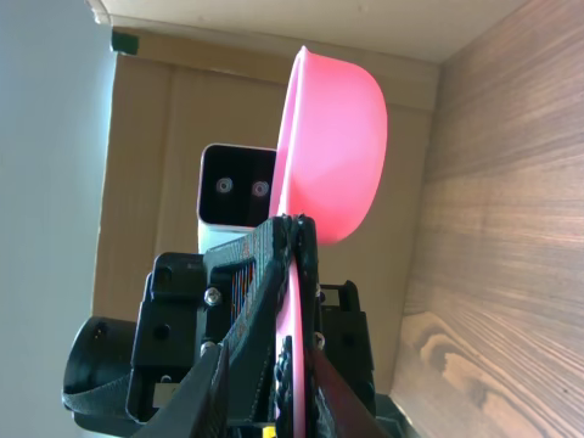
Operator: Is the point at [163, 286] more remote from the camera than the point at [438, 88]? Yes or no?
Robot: No.
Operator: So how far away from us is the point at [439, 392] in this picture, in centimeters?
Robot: 74.7 cm.
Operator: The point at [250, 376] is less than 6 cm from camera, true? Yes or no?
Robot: No.
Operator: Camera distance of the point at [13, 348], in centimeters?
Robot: 173.2 cm.
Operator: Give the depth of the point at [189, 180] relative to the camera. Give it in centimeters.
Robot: 86.6 cm.
